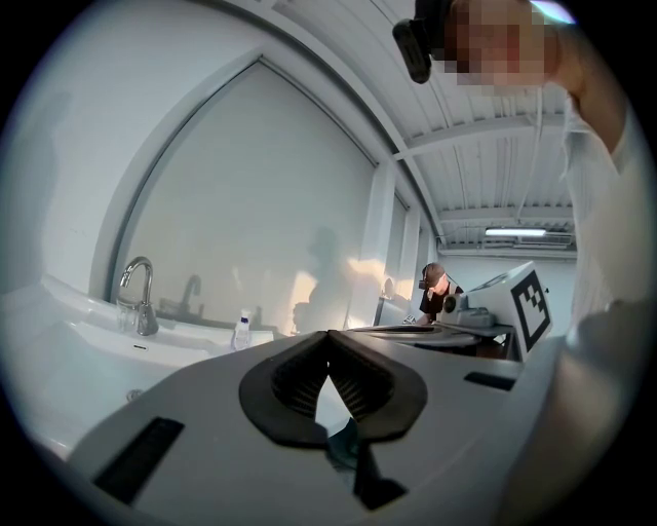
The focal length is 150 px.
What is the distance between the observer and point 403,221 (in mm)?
2060

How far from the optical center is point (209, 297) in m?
0.598

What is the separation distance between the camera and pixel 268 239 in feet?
2.611

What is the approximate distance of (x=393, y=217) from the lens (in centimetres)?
184.2

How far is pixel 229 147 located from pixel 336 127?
3.220 ft

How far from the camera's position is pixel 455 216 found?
7.102 ft

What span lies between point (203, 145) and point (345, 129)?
1169mm

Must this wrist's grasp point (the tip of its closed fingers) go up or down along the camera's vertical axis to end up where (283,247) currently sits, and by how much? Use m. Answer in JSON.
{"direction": "up", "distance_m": 0.128}

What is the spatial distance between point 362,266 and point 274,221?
83.2cm

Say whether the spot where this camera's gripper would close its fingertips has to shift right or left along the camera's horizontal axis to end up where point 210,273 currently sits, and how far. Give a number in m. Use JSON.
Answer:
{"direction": "left", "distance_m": 0.532}

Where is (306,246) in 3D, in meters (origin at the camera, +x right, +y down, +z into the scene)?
(-0.130, -0.090, 0.968)

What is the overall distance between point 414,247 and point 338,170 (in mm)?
1452

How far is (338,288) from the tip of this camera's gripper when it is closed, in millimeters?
1088

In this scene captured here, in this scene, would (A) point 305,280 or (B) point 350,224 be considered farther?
(B) point 350,224

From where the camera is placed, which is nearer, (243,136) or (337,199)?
(243,136)

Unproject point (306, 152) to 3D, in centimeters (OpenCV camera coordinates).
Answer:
(-14.0, -73.8, 93.2)

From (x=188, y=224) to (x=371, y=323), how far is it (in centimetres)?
136.8

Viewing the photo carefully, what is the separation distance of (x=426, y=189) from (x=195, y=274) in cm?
248.6

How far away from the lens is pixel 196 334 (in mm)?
431

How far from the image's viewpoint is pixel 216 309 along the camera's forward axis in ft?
2.017

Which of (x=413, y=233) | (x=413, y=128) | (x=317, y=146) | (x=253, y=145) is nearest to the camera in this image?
(x=253, y=145)

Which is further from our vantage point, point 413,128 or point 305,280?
point 413,128

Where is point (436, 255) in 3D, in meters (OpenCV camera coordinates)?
(2.438, -0.109, 3.020)

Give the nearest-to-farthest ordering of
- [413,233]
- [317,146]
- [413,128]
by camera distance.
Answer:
1. [317,146]
2. [413,128]
3. [413,233]

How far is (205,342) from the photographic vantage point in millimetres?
434

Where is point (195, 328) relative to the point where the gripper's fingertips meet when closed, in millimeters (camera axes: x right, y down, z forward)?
(-488, 196, 329)

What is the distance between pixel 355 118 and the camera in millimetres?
1051
